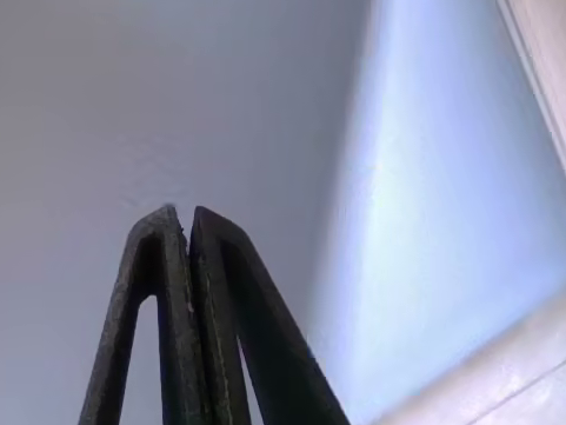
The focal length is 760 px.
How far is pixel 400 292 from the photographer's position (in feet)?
3.216

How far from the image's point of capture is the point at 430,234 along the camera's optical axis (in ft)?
3.044

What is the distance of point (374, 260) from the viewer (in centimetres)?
91.4

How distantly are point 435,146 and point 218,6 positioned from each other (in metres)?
0.317

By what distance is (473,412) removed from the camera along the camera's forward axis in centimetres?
117.8

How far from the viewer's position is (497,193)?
3.074 feet

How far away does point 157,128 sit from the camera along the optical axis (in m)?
0.655

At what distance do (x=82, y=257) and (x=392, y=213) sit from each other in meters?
0.348

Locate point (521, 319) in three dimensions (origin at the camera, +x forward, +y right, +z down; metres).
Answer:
(1.165, 0.329, 0.154)

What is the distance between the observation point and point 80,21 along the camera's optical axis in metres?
0.560

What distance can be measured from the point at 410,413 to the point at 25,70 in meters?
0.859

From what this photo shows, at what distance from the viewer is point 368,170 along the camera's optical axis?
0.810 m

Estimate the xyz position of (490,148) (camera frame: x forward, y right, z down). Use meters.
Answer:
(0.881, 0.213, -0.066)

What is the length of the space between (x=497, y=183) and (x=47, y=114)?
537 mm

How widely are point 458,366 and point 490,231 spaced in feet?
0.919

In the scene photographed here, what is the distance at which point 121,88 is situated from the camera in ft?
2.010

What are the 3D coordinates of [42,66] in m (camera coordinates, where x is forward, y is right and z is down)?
(0.567, -0.183, -0.113)
